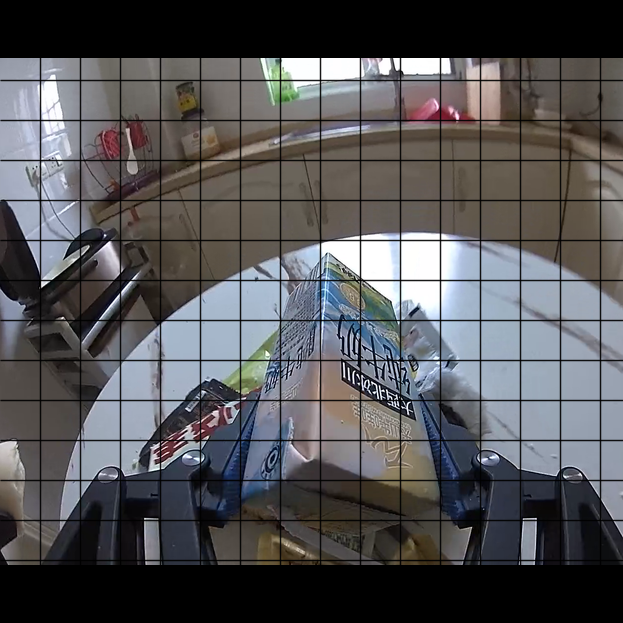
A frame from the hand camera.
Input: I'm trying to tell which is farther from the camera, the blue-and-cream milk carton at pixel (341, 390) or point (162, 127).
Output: Point (162, 127).
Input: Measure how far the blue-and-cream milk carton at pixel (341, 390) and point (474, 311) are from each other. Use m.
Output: About 0.203 m.
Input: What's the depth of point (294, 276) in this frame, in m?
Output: About 0.345 m.
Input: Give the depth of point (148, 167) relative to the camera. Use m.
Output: About 1.082 m.
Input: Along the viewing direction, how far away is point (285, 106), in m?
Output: About 1.132 m.
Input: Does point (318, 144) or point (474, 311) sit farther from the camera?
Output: Point (318, 144).
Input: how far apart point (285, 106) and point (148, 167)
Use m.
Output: About 0.642 m.
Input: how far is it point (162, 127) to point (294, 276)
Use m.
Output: About 1.226 m.
